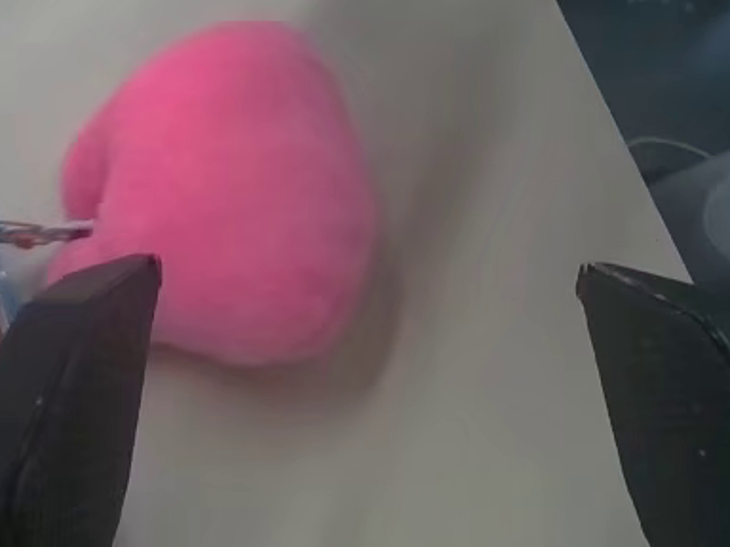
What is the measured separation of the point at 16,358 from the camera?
6.8 centimetres

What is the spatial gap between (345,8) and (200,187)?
13.9 centimetres

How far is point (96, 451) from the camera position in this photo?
0.071m

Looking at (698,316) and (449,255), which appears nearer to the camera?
(698,316)

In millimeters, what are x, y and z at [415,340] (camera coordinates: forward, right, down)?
(188, 12, 17)

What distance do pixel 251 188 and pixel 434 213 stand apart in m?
0.073

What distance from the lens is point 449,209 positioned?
0.217 meters

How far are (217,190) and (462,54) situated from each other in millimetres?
136

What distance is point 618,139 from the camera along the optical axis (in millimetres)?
243

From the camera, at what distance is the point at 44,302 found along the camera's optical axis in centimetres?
7.7

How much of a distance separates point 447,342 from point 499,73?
4.33 inches

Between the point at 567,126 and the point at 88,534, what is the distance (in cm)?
20.9

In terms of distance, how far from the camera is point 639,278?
0.296 ft

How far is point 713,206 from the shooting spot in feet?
1.419

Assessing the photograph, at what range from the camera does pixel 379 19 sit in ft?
0.874

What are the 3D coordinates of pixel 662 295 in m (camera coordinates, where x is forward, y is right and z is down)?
(0.083, 0.032, 0.002)

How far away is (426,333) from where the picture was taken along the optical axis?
0.624 ft

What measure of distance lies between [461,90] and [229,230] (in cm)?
12.4

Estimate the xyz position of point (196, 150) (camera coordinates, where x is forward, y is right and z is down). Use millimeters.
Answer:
(159, -36, -27)
